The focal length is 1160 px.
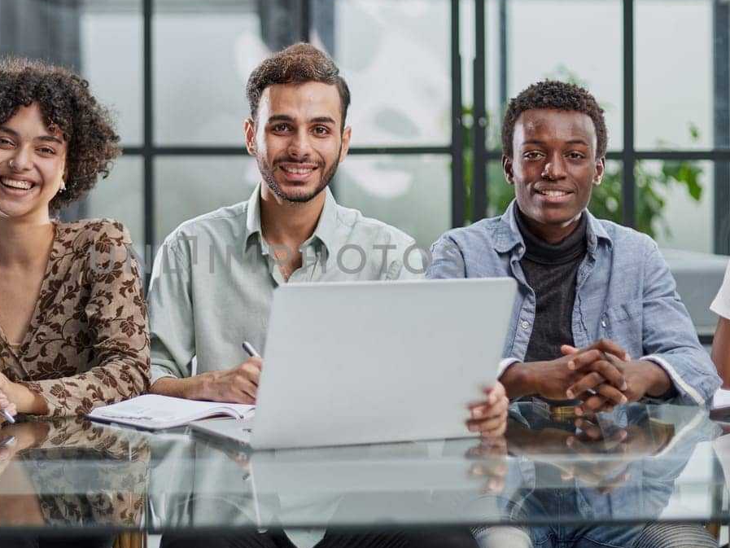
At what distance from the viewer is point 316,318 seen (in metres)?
1.53

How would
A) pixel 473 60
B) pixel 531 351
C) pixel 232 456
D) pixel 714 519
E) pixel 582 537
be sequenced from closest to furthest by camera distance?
pixel 714 519 → pixel 232 456 → pixel 582 537 → pixel 531 351 → pixel 473 60

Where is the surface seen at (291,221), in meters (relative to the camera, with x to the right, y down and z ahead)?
(-0.16, -0.11, 2.52)

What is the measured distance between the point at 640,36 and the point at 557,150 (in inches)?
71.1

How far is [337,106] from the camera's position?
2503 mm

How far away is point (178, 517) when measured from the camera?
4.21ft

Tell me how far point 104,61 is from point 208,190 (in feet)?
1.86

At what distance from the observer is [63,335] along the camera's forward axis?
7.32 ft

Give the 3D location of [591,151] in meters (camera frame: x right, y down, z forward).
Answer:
(0.47, -0.26, 2.47)

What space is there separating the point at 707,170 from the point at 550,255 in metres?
1.83

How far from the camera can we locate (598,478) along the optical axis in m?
1.49

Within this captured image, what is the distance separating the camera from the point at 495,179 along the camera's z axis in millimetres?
4005

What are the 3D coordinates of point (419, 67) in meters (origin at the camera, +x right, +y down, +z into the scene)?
(0.19, -0.71, 4.01)

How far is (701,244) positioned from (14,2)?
8.27 ft

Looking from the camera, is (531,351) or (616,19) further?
(616,19)

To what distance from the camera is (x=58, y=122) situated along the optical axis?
90.6 inches

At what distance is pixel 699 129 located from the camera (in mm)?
4111

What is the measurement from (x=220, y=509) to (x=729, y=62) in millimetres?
3300

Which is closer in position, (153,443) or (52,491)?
(52,491)

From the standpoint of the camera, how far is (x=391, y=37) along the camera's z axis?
158 inches

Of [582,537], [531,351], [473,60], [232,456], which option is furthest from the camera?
[473,60]

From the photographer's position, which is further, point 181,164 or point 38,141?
point 181,164

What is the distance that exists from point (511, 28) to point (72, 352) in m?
2.28
